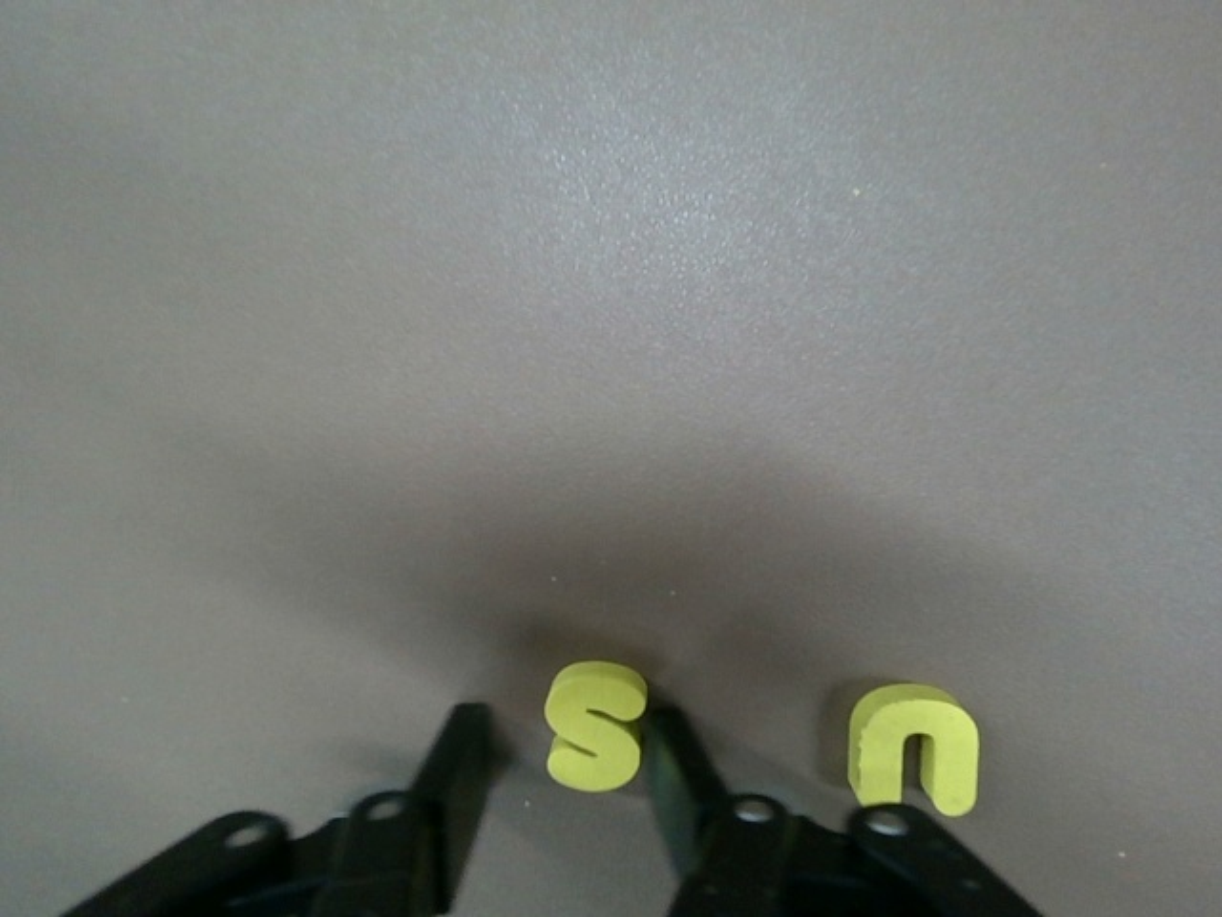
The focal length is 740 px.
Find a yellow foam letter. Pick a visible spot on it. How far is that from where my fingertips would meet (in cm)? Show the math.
Where the fingertips would meet: pixel (570, 746), depth ≈ 16.4 cm
Yellow foam letter: pixel (898, 711), depth ≈ 14.4 cm
Forward = object depth − fingertip depth = 14.4 − 16.4 = -2.0 cm
Right of the fingertips ≈ 6.5 cm
Down from the fingertips ≈ -1.4 cm
Total distance = √(forward² + right² + down²) = √((-2.0)² + 6.5² + (-1.4)²) = 6.9 cm
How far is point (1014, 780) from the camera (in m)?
0.15
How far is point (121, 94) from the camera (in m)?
0.14
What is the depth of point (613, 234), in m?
0.14
